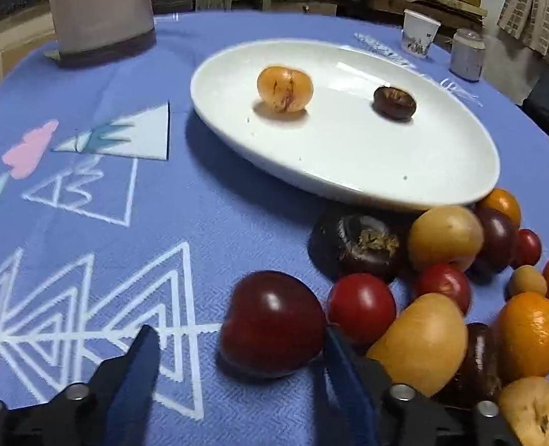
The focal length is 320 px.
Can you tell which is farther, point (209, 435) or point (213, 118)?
point (213, 118)

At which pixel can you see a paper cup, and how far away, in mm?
(419,31), 457 mm

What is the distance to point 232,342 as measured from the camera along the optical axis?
103 millimetres

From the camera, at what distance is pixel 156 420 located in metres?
0.10

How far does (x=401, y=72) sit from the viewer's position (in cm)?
30.3

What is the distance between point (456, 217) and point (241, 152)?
0.390ft

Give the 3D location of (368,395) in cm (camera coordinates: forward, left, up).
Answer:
(7.4, -2.7, -4.6)

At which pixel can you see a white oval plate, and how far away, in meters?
[342,157], 0.213 meters

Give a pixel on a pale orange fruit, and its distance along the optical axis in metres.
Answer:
(284, 88), 0.216 metres

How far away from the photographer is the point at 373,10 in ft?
3.78

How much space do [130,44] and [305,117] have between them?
29.8 centimetres

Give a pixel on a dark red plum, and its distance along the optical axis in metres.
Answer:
[273, 323], 0.100 metres

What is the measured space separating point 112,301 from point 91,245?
40 millimetres

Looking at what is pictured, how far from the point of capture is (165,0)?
3.428 ft

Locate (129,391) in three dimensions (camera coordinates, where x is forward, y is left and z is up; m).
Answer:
(0.076, 0.042, -0.050)

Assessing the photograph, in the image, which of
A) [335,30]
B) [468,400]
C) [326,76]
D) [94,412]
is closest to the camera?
[94,412]

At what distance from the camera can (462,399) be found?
0.10 meters

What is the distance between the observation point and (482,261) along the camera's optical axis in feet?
0.50

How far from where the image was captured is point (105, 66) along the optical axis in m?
0.34

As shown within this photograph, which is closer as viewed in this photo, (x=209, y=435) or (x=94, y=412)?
(x=94, y=412)

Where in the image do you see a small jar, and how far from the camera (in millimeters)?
(467, 53), 427 millimeters

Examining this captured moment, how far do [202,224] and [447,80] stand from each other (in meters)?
0.48
